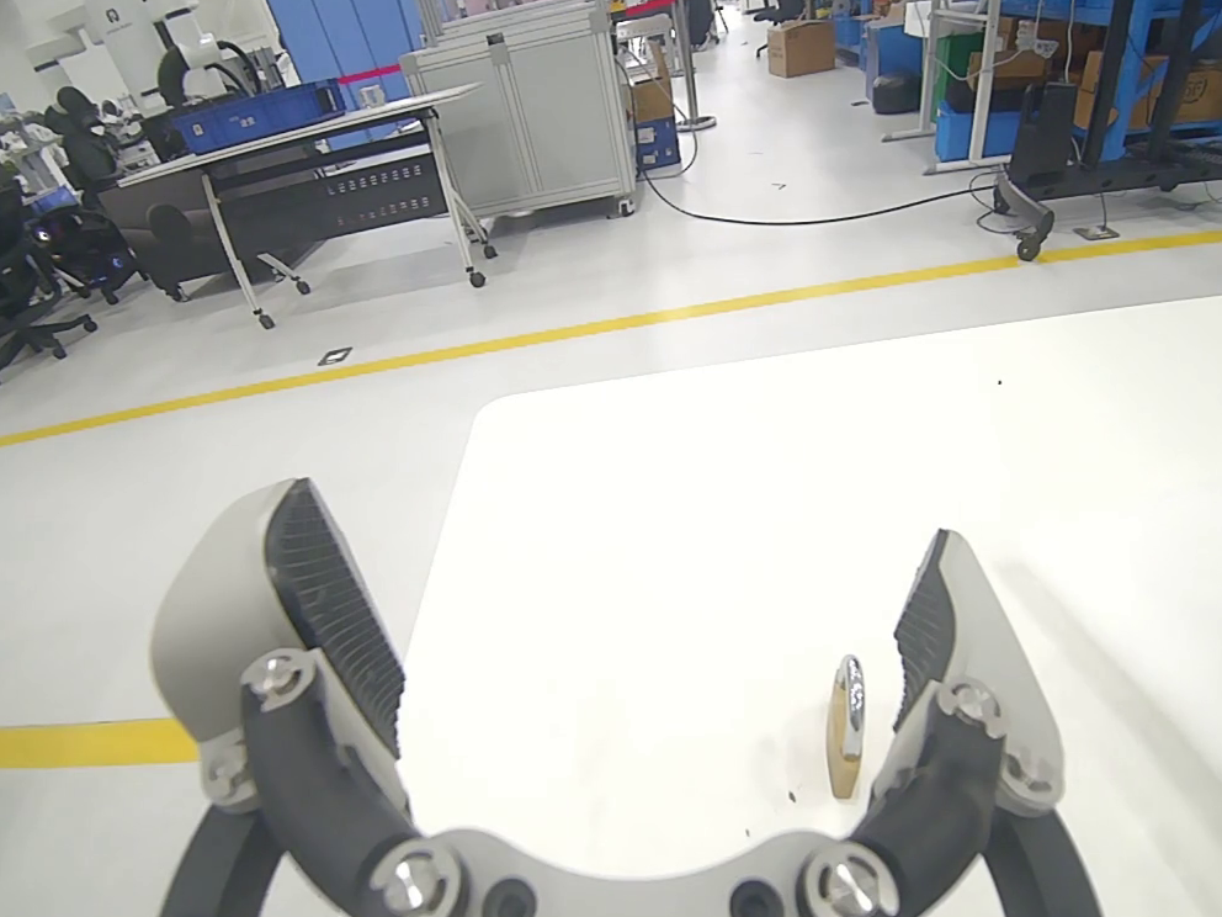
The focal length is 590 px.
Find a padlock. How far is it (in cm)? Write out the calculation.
Pixel: (849, 726)
Edges: (841, 799), (849, 656)
Size in the image = sqrt((849 - 841)^2 + (799 - 656)^2) = 143 px
Actual size: about 6.4 cm
Depth = focal length * actual size / size in the image = 590 * 6.4 / 143 = 26.4 cm
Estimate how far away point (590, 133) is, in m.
2.740
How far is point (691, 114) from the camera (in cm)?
391.8
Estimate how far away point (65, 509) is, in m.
1.885
